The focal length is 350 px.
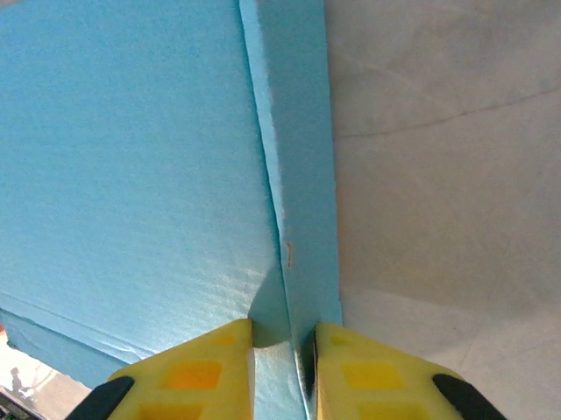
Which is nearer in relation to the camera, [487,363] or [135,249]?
[487,363]

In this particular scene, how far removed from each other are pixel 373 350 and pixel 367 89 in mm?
57

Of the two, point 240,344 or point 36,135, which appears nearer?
point 240,344

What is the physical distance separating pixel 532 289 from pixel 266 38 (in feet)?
0.268

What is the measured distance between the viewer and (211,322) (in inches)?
4.34

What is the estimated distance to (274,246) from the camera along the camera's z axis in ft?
0.273

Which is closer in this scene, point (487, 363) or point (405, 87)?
point (405, 87)

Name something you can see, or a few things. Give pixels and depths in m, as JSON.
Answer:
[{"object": "box", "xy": [132, 174], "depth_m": 0.101}]

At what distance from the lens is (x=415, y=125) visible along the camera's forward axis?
75 mm

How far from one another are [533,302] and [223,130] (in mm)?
83

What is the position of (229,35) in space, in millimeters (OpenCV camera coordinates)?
(-10, -36, 70)

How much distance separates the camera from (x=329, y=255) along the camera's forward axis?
9.1cm

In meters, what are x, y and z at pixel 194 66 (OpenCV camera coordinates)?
(-0.018, -0.032, 0.076)

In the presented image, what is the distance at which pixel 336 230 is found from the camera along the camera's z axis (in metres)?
0.093

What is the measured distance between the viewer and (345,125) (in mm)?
82

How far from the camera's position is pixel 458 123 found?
2.80 inches

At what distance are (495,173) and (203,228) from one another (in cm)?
7.1

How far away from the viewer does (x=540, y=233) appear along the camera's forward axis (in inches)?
2.89
